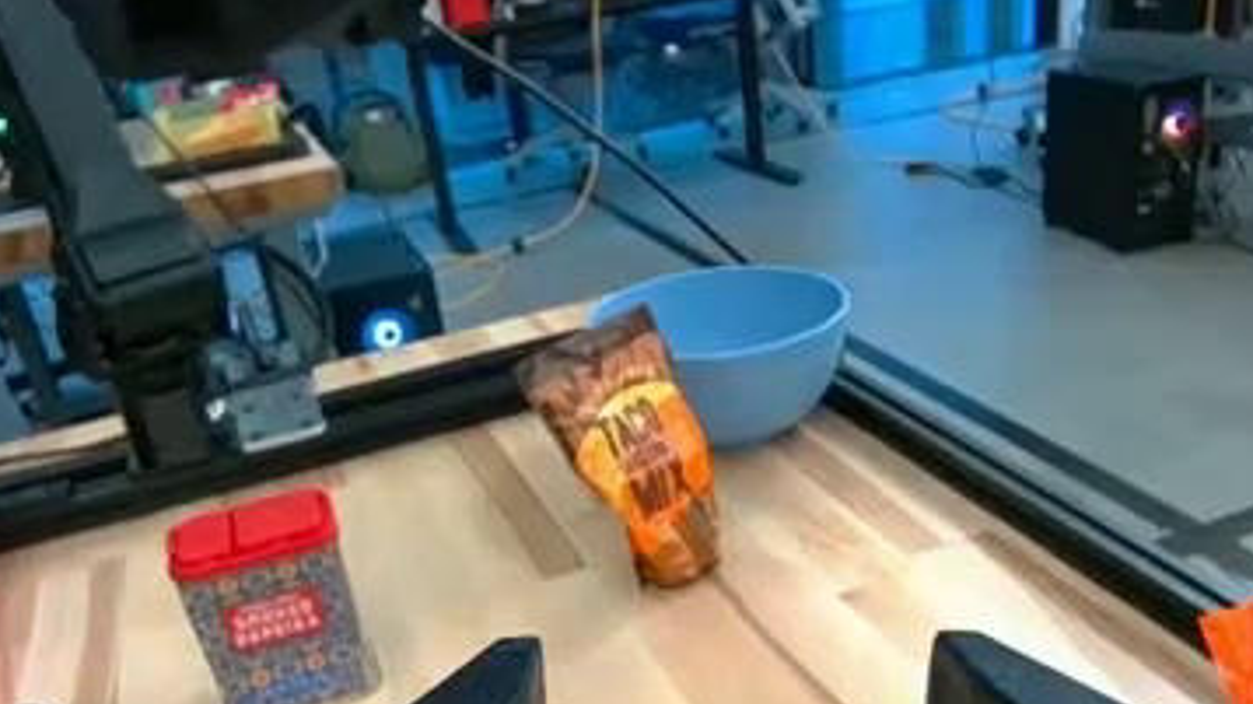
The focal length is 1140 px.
Measured end to end, the small orange-brown packet @ (600, 387) is approximately 0.12 meters.
Out of the small orange-brown packet @ (600, 387) and the blue bowl @ (771, 306), closest to the camera is the small orange-brown packet.
